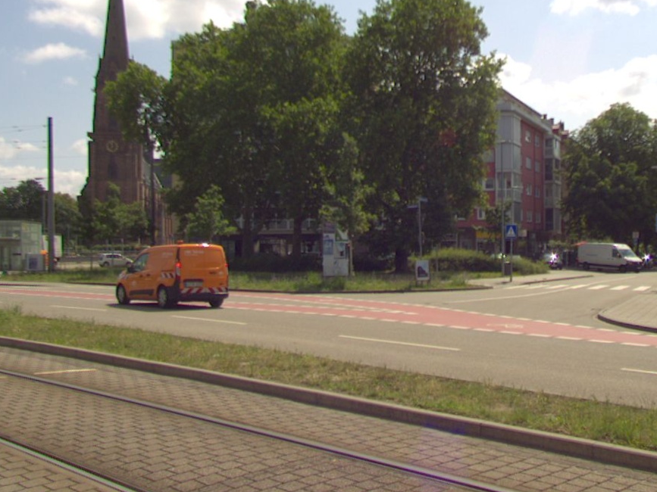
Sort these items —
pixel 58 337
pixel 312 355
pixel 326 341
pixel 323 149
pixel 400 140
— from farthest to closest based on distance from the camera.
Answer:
1. pixel 323 149
2. pixel 400 140
3. pixel 326 341
4. pixel 58 337
5. pixel 312 355

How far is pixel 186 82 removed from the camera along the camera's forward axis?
196 ft

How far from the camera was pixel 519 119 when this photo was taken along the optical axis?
75997 mm

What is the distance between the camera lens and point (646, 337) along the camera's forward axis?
14967 mm

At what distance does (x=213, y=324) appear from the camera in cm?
1761

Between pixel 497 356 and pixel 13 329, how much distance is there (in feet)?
28.8

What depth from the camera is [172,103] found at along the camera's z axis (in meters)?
59.0

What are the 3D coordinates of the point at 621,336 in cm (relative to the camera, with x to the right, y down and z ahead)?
(608, 183, 1518)

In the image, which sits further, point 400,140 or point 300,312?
point 400,140

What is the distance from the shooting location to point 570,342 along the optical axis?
45.5 feet

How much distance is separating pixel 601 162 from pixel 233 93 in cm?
4321

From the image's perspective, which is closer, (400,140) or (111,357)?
(111,357)

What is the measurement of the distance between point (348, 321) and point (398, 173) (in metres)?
38.2

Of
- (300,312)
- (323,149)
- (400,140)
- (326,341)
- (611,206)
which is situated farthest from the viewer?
(611,206)

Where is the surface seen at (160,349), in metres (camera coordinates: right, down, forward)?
(-2.43, 1.47, 11.46)

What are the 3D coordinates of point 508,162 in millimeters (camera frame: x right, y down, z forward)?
(18128, -8186, 74207)

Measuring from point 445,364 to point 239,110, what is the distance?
137ft

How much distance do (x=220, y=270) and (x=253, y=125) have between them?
32160 millimetres

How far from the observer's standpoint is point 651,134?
2985 inches

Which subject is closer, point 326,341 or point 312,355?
point 312,355

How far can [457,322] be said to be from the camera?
18.3 meters

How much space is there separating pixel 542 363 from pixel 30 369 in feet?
22.8

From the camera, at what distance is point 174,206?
68154mm
